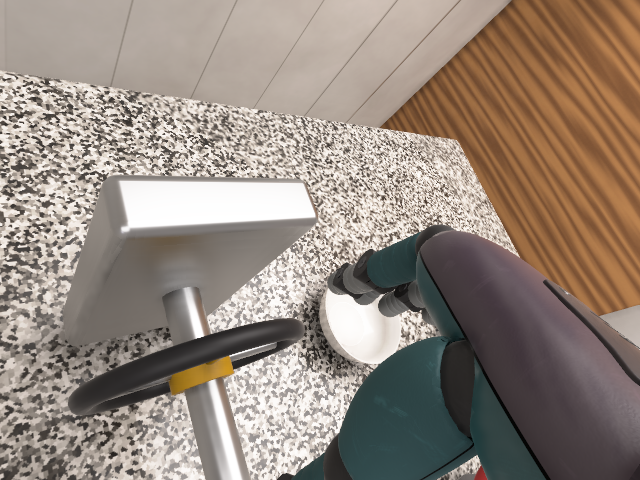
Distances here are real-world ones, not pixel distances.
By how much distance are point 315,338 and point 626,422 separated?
1.654 feet

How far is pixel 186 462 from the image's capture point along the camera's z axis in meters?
0.399

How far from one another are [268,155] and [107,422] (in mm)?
442

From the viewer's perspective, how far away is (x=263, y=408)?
0.468 meters

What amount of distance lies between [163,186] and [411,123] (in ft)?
7.147

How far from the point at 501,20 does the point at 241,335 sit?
2.083 meters

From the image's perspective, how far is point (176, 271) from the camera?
275mm

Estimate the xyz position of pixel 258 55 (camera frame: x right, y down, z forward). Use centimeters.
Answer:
(-24.1, -72.4, 155.0)

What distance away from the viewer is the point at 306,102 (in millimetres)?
1927

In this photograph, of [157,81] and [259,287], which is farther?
[157,81]

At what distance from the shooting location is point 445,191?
95.3 cm

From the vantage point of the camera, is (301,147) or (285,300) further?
(301,147)

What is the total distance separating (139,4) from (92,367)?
1216 mm

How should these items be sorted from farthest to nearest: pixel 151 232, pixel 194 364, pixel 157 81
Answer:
pixel 157 81 > pixel 194 364 > pixel 151 232

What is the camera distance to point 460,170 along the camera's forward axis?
3.446 feet

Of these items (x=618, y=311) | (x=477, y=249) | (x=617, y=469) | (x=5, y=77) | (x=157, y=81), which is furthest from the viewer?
(x=618, y=311)

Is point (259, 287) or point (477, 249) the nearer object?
point (477, 249)

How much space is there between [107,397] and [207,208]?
0.126 m

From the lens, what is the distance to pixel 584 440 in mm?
64

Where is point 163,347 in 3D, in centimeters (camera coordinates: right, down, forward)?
(-17.2, 11.8, 43.5)

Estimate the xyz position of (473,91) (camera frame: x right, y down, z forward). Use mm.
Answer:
(752, -727, 1935)

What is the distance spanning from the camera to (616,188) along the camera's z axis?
153.4 cm

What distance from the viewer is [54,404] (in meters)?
0.361
